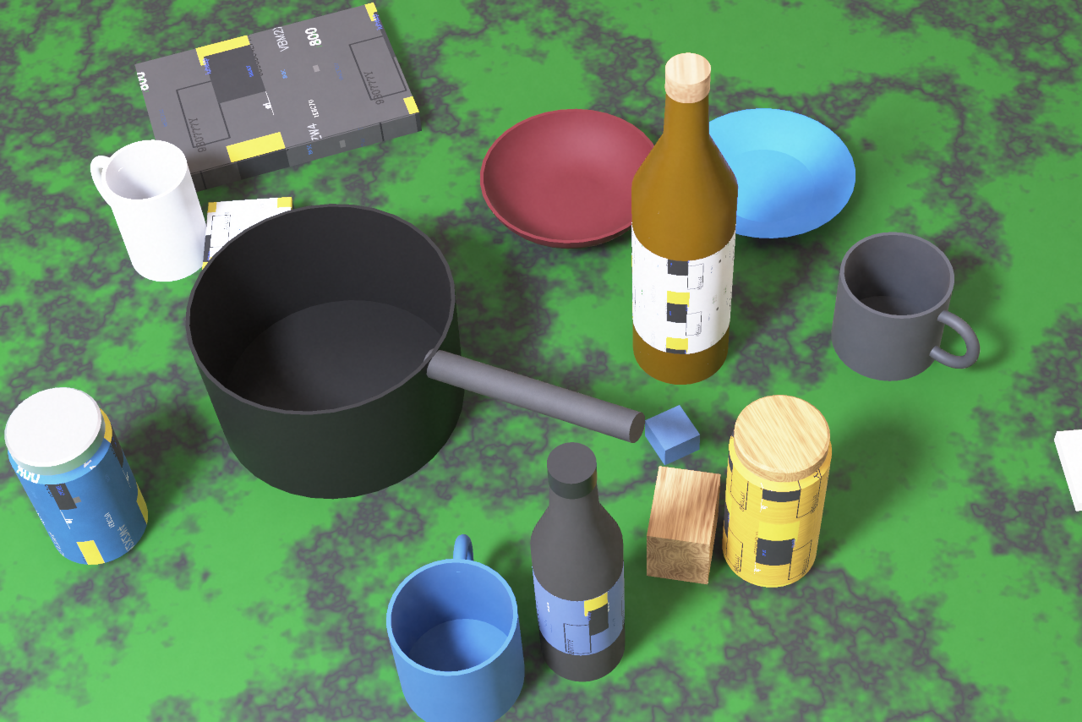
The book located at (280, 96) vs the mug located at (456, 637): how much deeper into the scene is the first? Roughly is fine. approx. 0.3 meters
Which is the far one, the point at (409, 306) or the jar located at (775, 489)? the point at (409, 306)
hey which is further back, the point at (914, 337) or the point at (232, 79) the point at (232, 79)
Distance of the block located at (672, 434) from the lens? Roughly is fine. approx. 1.3 meters
